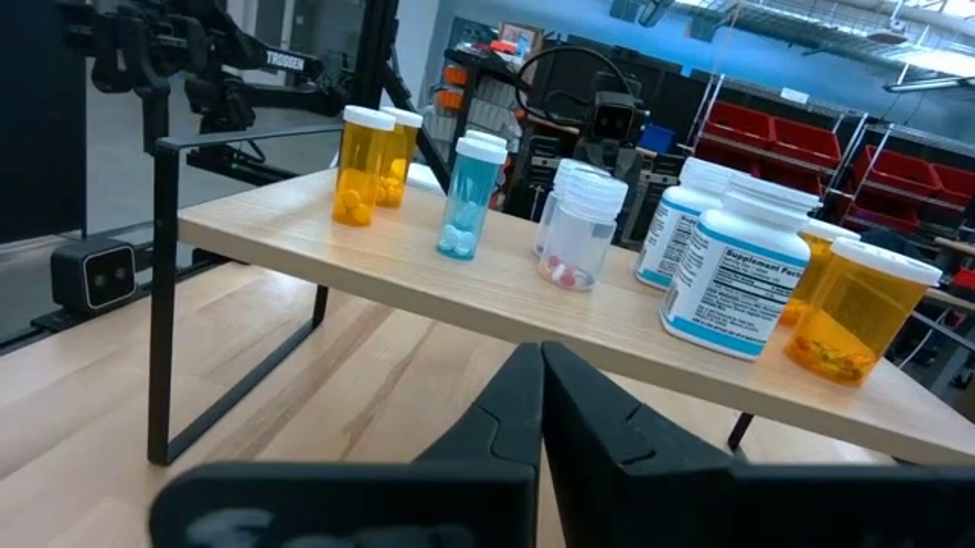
**Question:** To reach the small orange bottle at (370, 124) starting at the white round cap at (864, 253), which would be the wrong way to move in the image, right or left?
**Answer:** Right

**Question:** Which side of the white round cap at (864, 253), left or right as the camera sees it, would you poke so that it slides closer to the small orange bottle at (370, 124)?
**Answer:** Right

**Question:** Left or right: which direction should I push the white-capped bottle at (747, 256) to close its gap with the photo's centre line?
**Answer:** Left

